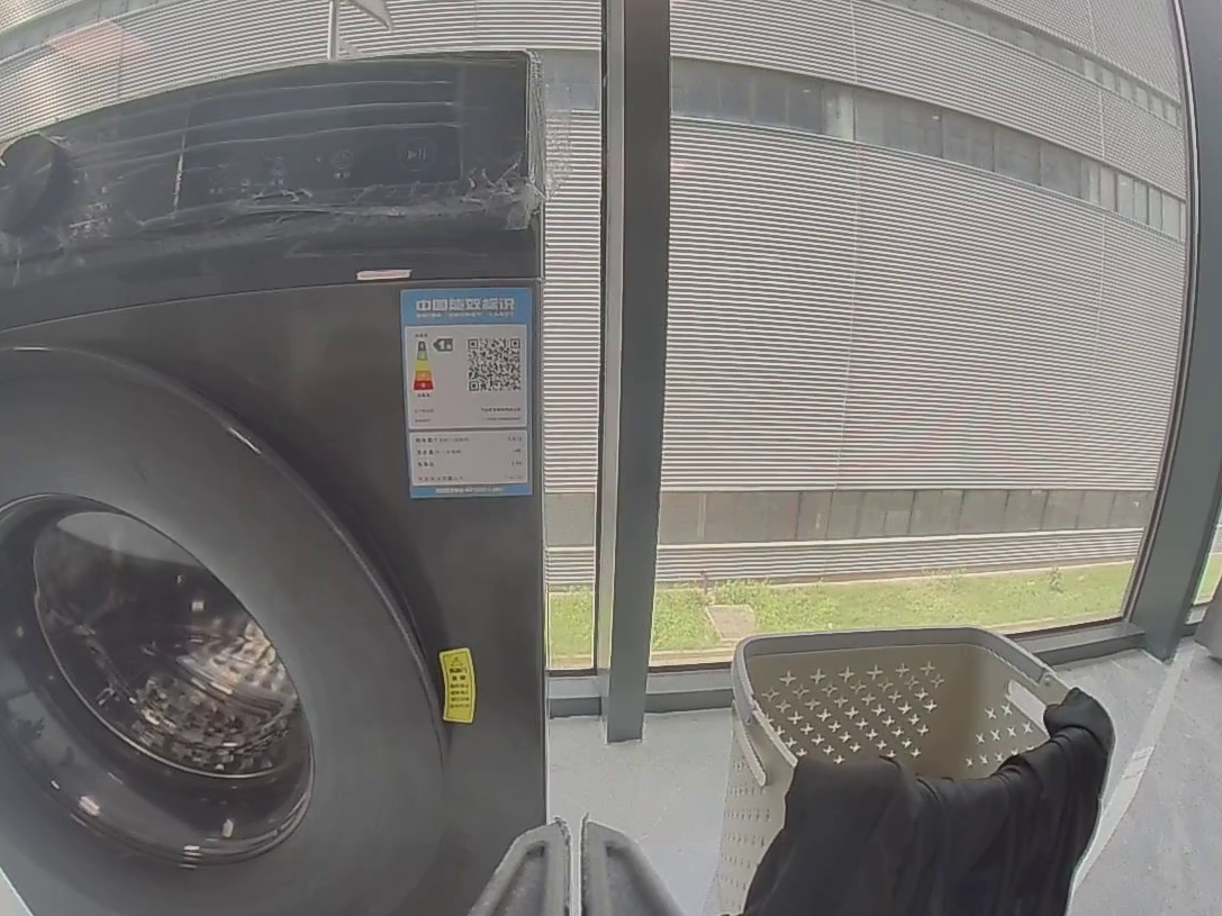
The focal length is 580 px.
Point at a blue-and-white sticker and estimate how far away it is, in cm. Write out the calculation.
Pixel: (468, 338)
Edges: (466, 287), (466, 496)
Size in the image = 496 - 287 = 209 px
Actual size ≈ 10.7 cm
Depth = focal length × actual size / size in the image = 580 × 10.7 / 209 = 29.7 cm
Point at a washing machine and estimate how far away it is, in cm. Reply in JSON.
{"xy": [146, 477], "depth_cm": 26.4}
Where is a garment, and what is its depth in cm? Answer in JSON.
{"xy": [888, 883], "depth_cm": 39.0}
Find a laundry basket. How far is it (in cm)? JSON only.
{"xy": [948, 704], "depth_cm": 66.5}
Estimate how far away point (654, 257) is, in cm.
74.1
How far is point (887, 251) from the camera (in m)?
0.894
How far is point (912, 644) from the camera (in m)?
0.652
